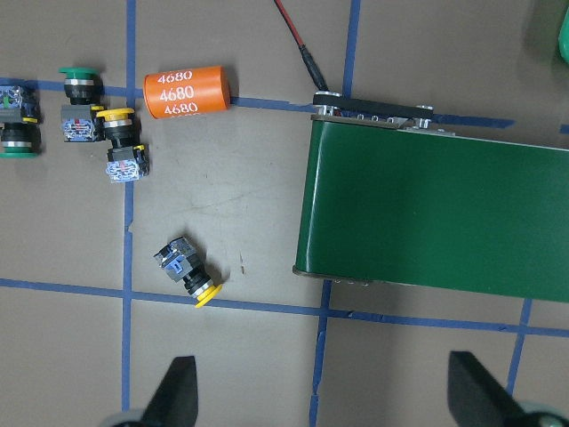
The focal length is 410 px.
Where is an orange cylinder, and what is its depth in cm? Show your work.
Position in the image: (190, 91)
Opposite edges: (144, 97), (227, 86)
Span in pixels = √((227 - 144)² + (97 - 86)²) = 84 px
Physical span ≈ 8.5 cm
Distance from the camera = focal length · physical span / span in pixels = 410 · 8.5 / 84 = 41.5 cm
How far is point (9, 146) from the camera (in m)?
0.45
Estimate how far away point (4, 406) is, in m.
0.54
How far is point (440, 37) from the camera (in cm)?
43.9
